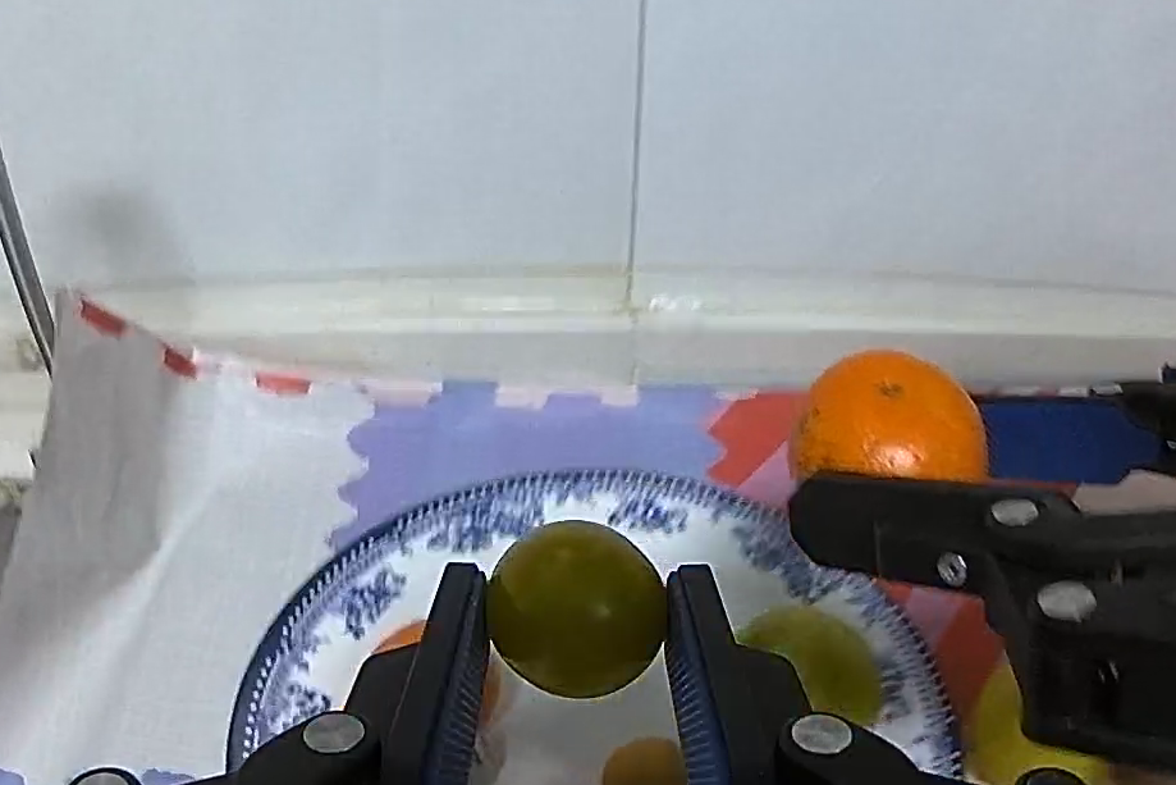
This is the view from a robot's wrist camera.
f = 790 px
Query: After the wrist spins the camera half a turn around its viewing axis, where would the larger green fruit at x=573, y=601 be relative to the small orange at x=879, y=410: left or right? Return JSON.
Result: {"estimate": "right"}
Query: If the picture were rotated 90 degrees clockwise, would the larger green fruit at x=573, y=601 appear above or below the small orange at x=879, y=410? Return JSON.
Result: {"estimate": "above"}
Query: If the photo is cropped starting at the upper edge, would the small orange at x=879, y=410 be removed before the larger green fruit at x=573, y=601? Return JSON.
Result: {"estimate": "yes"}
